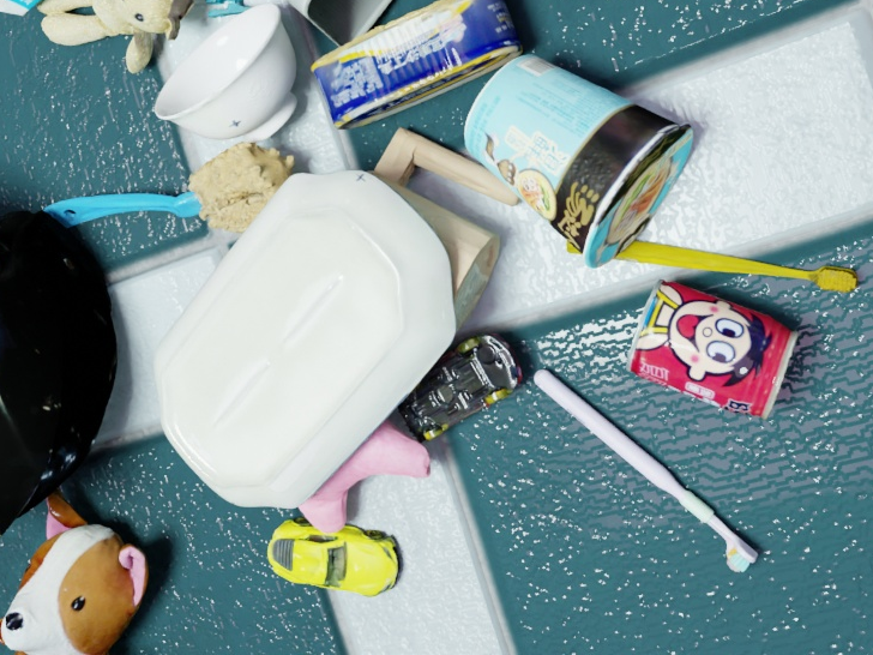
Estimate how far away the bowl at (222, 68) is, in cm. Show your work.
Opposite edges: (155, 100), (296, 100)
True size parallel to the image plane ≈ 10.4 cm
Apparent size = 296 - 155 = 141 px
Focal length ≈ 1100 px
Depth = focal length · true size / apparent size = 1100 · 10.4 / 141 = 81.1 cm
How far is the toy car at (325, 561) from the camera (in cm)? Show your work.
Opposite edges: (268, 544), (399, 568)
True size parallel to the image plane ≈ 10.2 cm
Apparent size = √((399 - 268)² + (568 - 544)²) = 133 px
Depth = focal length · true size / apparent size = 1100 · 10.2 / 133 = 84.4 cm
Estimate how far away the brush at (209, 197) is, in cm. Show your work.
Opposite edges: (72, 225), (291, 156)
True size parallel to the image plane ≈ 17.9 cm
Apparent size = √((291 - 72)² + (225 - 156)²) = 230 px
Depth = focal length · true size / apparent size = 1100 · 17.9 / 230 = 85.6 cm
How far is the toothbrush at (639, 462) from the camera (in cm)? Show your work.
Opposite edges: (541, 369), (749, 565)
True size parallel to the image plane ≈ 19.6 cm
Apparent size = √((749 - 541)² + (565 - 369)²) = 286 px
Depth = focal length · true size / apparent size = 1100 · 19.6 / 286 = 75.4 cm
